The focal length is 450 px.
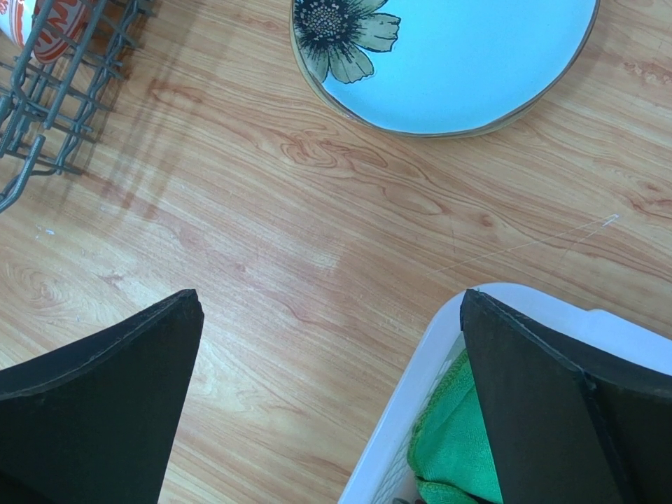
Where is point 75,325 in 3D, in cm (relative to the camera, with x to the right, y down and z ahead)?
(-21.6, 6.1, 36.9)

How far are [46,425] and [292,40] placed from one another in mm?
304

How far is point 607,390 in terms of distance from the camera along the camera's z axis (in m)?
0.070

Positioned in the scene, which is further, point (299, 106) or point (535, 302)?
point (299, 106)

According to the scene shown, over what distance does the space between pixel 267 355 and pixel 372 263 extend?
10.4cm

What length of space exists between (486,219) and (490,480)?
16.5 cm

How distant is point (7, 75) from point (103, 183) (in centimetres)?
14.6

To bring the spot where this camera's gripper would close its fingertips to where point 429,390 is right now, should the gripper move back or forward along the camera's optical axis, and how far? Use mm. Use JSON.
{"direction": "forward", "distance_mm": 71}

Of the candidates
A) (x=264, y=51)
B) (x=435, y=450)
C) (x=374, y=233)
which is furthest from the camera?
(x=264, y=51)

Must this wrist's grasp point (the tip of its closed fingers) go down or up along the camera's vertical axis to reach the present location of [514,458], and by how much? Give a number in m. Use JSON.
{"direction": "down", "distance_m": 0.032}

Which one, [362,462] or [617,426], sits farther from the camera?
[362,462]

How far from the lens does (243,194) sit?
0.349m

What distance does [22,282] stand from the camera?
0.382m

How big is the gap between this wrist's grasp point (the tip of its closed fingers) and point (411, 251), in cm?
18.2

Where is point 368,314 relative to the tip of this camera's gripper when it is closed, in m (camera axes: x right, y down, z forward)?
(0.025, 0.028, 0.175)

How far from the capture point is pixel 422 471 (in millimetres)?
273

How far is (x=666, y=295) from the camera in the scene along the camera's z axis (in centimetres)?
29.0

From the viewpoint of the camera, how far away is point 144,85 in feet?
1.225

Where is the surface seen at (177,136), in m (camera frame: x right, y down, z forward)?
(-0.129, -0.094, 0.364)

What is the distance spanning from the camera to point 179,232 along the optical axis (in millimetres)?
358

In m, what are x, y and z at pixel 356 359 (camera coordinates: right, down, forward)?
(0.015, 0.077, 0.324)

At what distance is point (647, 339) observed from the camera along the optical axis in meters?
0.193

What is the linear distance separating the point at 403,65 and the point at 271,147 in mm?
114

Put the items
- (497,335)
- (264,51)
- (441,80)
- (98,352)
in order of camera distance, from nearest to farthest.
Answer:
(98,352) < (497,335) < (441,80) < (264,51)

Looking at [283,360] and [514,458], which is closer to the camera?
[514,458]

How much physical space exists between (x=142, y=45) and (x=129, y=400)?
36.6 cm

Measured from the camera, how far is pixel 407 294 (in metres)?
0.321
